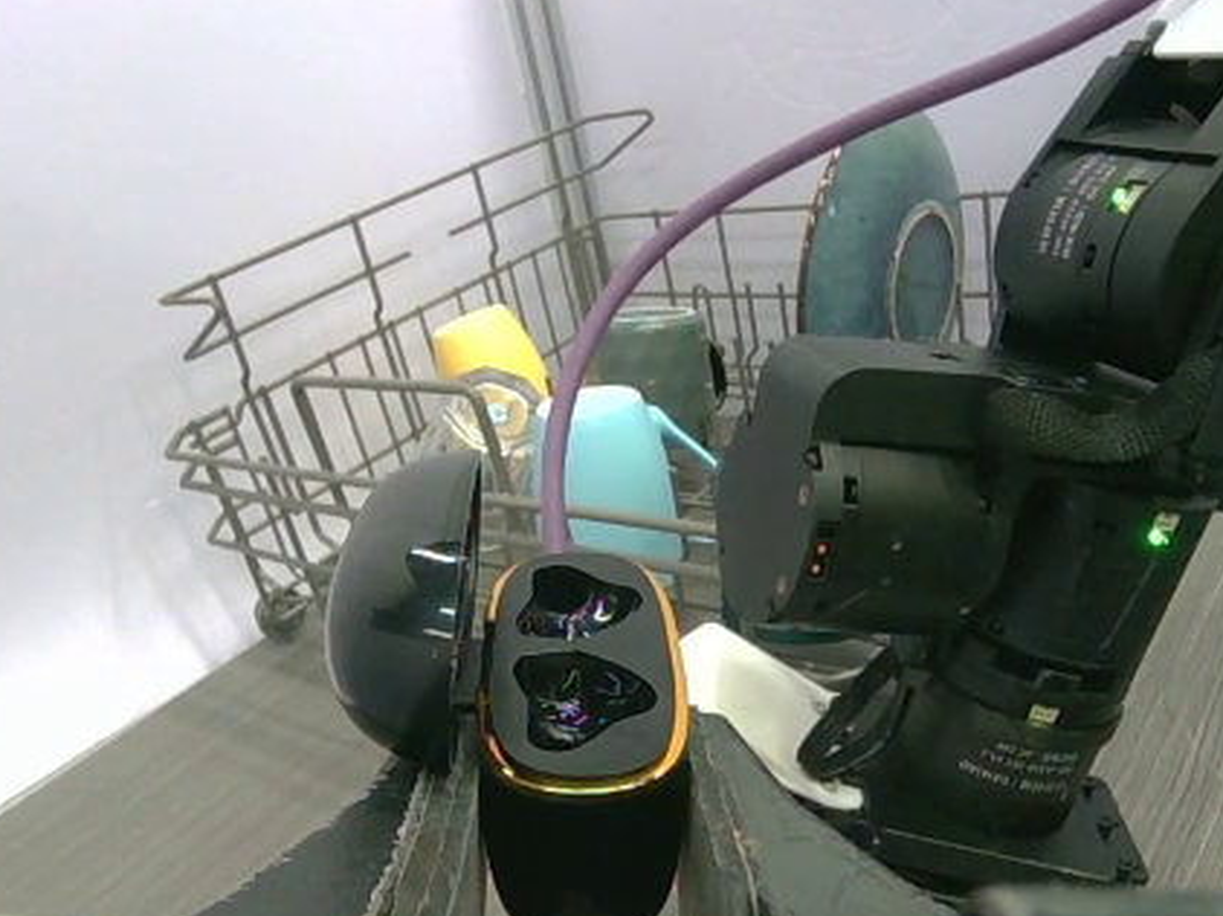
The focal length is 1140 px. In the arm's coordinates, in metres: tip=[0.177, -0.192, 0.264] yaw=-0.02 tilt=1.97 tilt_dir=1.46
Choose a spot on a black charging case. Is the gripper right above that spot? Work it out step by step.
Black charging case: pixel (583, 734)
Where the gripper would land: (586, 734)
Gap right in the picture ≈ 0.004 m
Gap up in the picture ≈ -0.024 m
Picture right, in the arm's axes = (cos(yaw), sin(yaw)) = (cos(-0.02), sin(-0.02)) = (1.000, -0.020)
Picture up, in the arm's axes = (-sin(yaw), cos(yaw)) = (0.020, 1.000)
Move = gap right * picture right + gap up * picture up = 0.004 * (1.000, -0.020) + (-0.024) * (0.020, 1.000) = (0.004, -0.024) m
Goal = tip + move = (0.177, -0.192) + (0.004, -0.024) = (0.181, -0.216) m
Length of the move = sqrt(0.004^2 + (-0.024)^2) = 0.024 m
Lined up (within 0.02 m)? 0.024 >= 0.02, so no
